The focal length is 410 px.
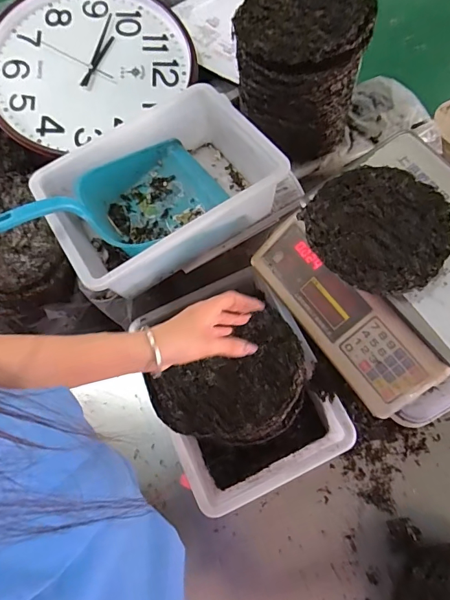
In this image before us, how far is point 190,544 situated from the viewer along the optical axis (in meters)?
0.72

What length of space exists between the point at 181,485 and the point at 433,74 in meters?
2.19

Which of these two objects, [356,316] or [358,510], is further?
[358,510]

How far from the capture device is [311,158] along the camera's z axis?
0.78m

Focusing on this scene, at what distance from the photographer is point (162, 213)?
2.474 ft

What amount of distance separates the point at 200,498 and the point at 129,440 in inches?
8.04

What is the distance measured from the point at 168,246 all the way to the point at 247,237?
0.620 feet

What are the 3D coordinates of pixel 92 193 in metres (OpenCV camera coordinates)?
(-0.235, -0.188, 0.747)

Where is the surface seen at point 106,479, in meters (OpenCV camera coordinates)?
(-0.088, 0.134, 0.308)

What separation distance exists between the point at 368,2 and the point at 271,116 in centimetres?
20.7

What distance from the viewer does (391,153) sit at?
63.2cm

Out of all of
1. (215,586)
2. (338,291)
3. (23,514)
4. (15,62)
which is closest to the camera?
(23,514)

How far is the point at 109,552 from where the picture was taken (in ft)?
0.89

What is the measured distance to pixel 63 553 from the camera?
241mm

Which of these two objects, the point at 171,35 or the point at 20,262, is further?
the point at 171,35

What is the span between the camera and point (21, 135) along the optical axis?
823mm

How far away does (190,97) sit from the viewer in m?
0.77

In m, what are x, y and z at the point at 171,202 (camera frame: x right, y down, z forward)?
(-0.096, -0.177, 0.759)

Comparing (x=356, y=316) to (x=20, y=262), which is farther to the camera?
(x=20, y=262)

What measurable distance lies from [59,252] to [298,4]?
555 mm

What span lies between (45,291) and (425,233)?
2.065ft

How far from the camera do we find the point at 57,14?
892 millimetres

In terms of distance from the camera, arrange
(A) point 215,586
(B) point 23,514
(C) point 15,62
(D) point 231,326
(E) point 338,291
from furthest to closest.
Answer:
1. (C) point 15,62
2. (A) point 215,586
3. (E) point 338,291
4. (D) point 231,326
5. (B) point 23,514
